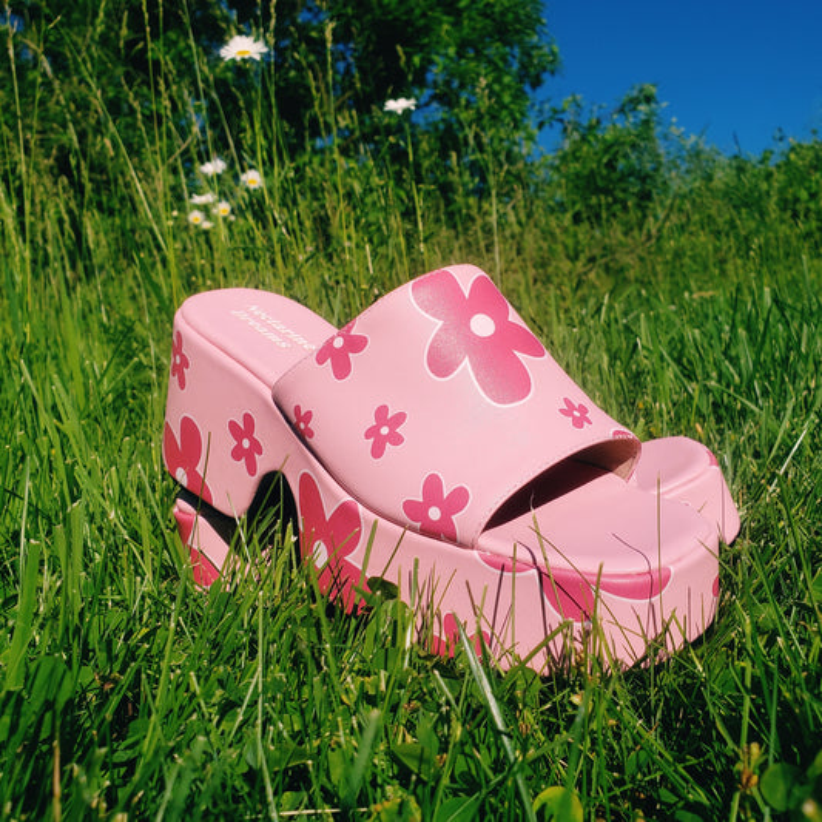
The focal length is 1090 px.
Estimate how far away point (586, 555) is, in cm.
41.7
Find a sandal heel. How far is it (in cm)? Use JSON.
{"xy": [219, 424], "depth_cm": 52.8}
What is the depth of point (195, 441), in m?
0.539
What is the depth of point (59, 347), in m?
0.728
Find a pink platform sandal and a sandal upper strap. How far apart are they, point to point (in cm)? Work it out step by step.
Pink platform sandal: pixel (446, 469), depth ≈ 43.7 cm
Sandal upper strap: pixel (446, 407), depth ≈ 44.9 cm
Difference in the image plane ≈ 2.5 cm
Depth difference = 44.9 − 43.7 = 1.2 cm
Straight-line distance = √(difference in the image plane² + depth difference²) = √(2.5² + 1.2²) = 2.8 cm
